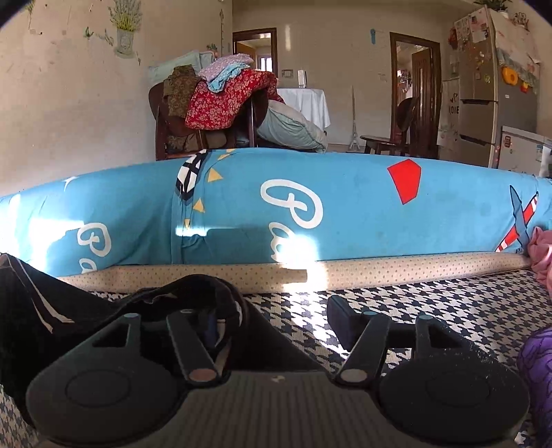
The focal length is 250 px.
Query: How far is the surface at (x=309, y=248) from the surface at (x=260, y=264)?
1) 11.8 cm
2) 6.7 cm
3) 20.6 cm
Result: 2
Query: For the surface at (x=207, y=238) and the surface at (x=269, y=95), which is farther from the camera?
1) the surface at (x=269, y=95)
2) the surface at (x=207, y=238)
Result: 1
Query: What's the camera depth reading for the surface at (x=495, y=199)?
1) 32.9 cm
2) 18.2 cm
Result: 1
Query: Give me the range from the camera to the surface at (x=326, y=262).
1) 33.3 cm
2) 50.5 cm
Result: 1
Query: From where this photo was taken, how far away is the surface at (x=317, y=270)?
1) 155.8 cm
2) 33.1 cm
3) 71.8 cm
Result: 2
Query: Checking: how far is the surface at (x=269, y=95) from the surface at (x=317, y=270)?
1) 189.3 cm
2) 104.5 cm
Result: 2
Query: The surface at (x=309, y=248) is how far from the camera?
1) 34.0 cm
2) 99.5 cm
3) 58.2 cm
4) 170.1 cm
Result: 1
